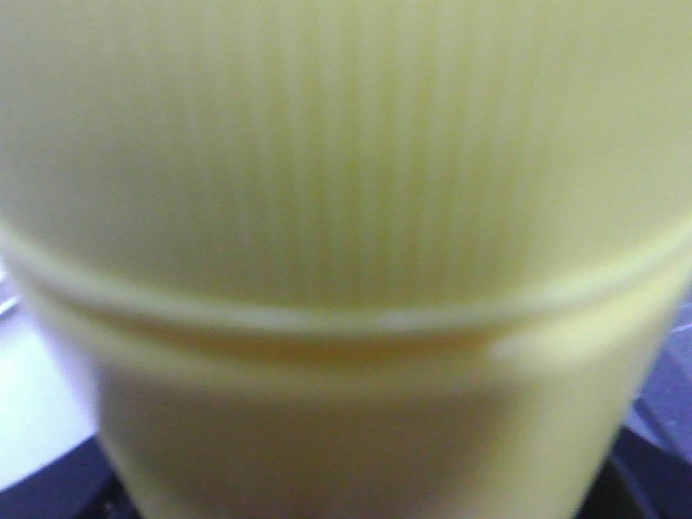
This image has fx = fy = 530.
Could you estimate how far the bottle near <346, 249> is from the camera in cm? -> 12.0cm
Which sits in front relative to the camera, point <599, 53> or point <353, 56>? -> point <353, 56>
Depth estimate for point <437, 93>, please. I need it in cm. -> 12.1cm
So is point <258, 256> further from the camera than 5.7cm, would you say? Answer yes or no. -> yes
How far does the camera sit from point <213, 243> in cm? -> 12.3cm
How far off is point <531, 422> from whoever took this picture in cm? -> 11.7cm
Is point <531, 169> out past 8cm from the camera? Answer yes or no. -> yes
Measure the bottle near <346, 249> to point <531, 422>, straight line. I need it in cm. -> 5.5cm
